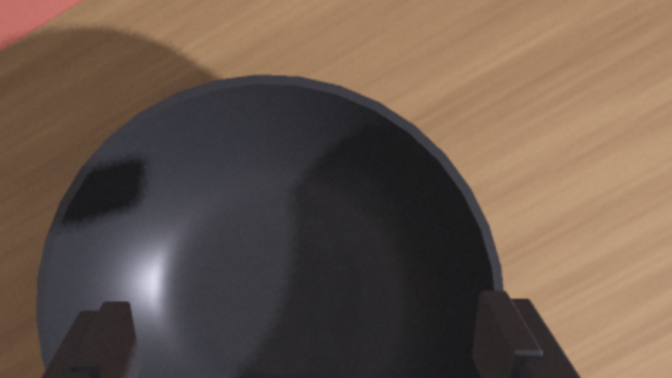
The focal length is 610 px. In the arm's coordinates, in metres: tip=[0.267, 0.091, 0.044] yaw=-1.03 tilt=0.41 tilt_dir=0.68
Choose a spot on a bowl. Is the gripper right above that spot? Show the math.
Bowl: at (277, 303)
Going straight down, the gripper lands at: (319, 282)
Gap right in the image ≈ -0.016 m
Gap up in the image ≈ -0.008 m
Image right, in the arm's axes = (cos(yaw), sin(yaw)) = (cos(-1.03), sin(-1.03)) = (0.515, -0.857)
Image up, in the arm's axes = (-sin(yaw), cos(yaw)) = (0.857, 0.515)
Move = gap right · image right + gap up · image up = -0.016 · (0.515, -0.857) + (-0.008) · (0.857, 0.515) = (-0.015, 0.010) m
Target = tip + move = (0.267, 0.091) + (-0.015, 0.010) = (0.252, 0.101) m
Length of the move = √((-0.015)² + 0.010²) = 0.018 m
Lined up (within 0.02 m)? 0.018 < 0.02, so yes
